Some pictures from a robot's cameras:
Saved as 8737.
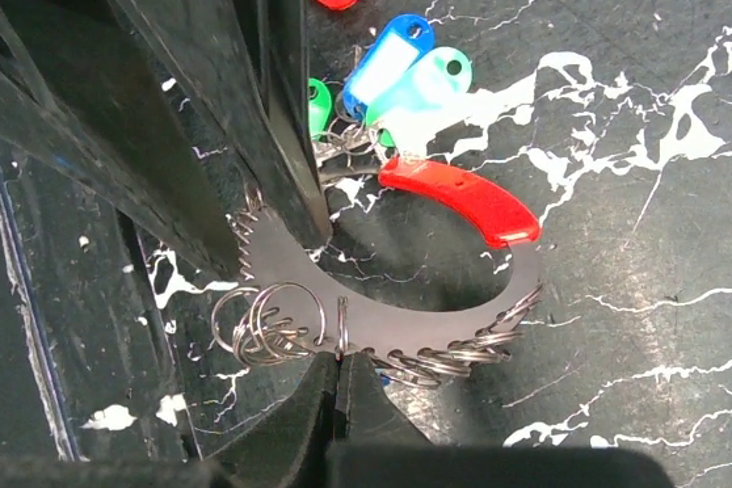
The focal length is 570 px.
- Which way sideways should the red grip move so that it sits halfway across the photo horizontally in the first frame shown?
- Left.
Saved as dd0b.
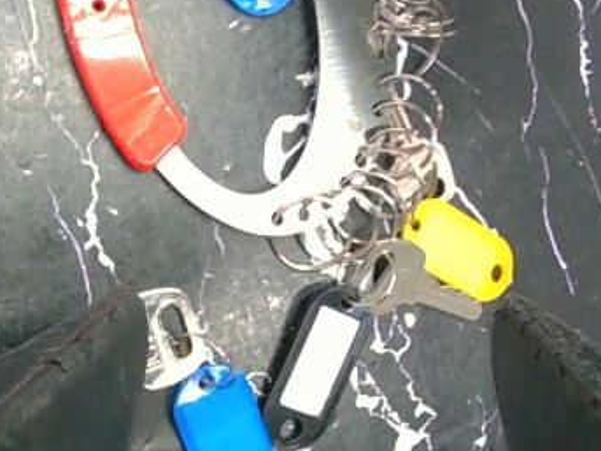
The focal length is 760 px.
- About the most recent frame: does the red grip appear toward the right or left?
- Left.
